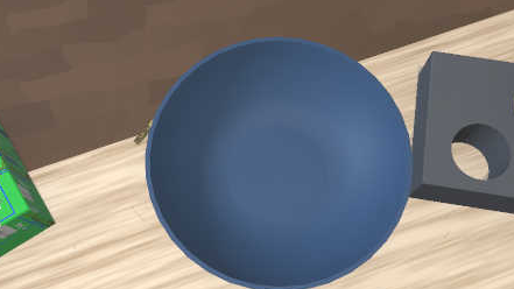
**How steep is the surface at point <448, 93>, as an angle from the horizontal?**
0°

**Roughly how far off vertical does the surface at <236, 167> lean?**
90°

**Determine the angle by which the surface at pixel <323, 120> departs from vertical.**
58°

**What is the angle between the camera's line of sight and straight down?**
19°

